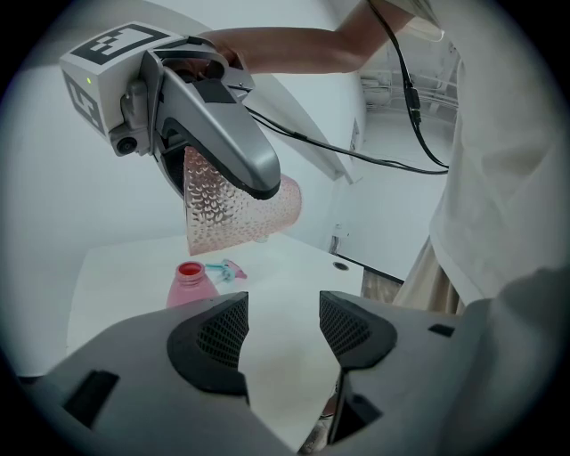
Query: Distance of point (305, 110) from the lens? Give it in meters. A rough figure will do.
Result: Roughly 0.65 m from the viewpoint.
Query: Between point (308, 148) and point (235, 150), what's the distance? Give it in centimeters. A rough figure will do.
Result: Straight line: 126 cm.
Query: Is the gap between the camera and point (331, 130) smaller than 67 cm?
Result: no
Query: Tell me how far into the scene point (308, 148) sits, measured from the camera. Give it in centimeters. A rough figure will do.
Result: Roughly 110 cm.
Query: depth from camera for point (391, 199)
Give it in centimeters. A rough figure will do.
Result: That's 208 cm.
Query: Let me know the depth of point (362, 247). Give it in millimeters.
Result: 2401 mm, roughly.
